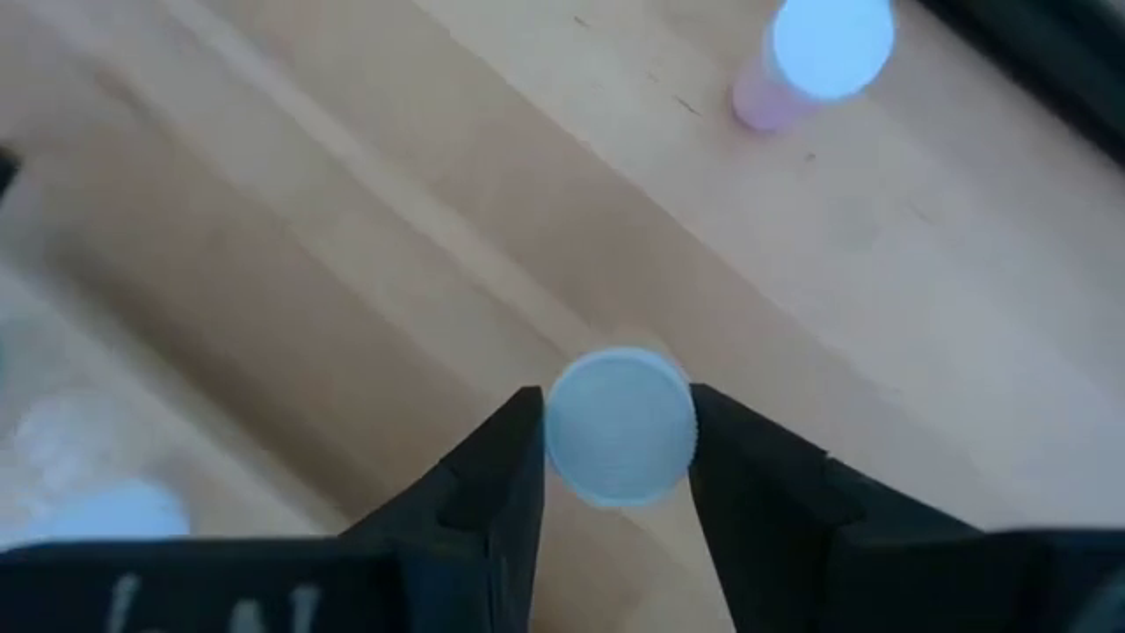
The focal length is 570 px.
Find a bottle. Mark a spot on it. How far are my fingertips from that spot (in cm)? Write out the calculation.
Where the fingertips would meet: at (617, 408), depth ~ 10.9 cm
Bottle: at (619, 428), depth ~ 9.7 cm
Forward = object depth - fingertip depth = 9.7 - 10.9 = -1.2 cm
Right of the fingertips ~ -0.1 cm
Down from the fingertips ~ 0.1 cm
Total distance = sqrt(forward**2 + right**2 + down**2) = sqrt((-1.2)**2 + (-0.1)**2 + 0.1**2) = 1.2 cm
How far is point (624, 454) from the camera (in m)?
0.097
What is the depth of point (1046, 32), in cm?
16.2
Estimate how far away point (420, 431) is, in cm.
21.6
